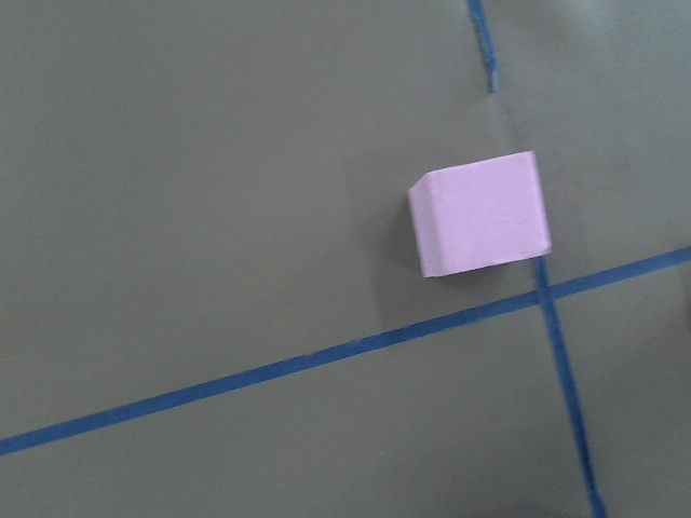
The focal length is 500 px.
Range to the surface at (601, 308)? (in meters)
0.353 meters
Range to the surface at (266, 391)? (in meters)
0.331 meters
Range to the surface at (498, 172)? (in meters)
0.279 meters
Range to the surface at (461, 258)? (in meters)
0.278 meters
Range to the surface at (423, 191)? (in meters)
0.300 meters
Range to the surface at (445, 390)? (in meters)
0.340 meters
